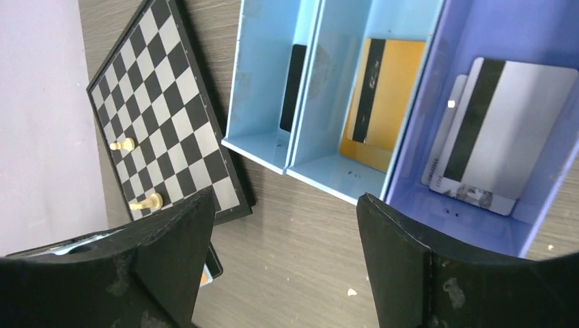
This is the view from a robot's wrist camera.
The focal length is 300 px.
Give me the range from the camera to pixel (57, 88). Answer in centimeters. approximately 59.6 centimeters
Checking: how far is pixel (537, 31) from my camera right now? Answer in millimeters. approximately 180 millimeters
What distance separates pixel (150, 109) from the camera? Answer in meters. approximately 0.426 meters
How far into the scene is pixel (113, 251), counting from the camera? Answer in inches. approximately 2.9 inches
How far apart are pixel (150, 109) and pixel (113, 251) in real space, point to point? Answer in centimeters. approximately 40.0 centimeters
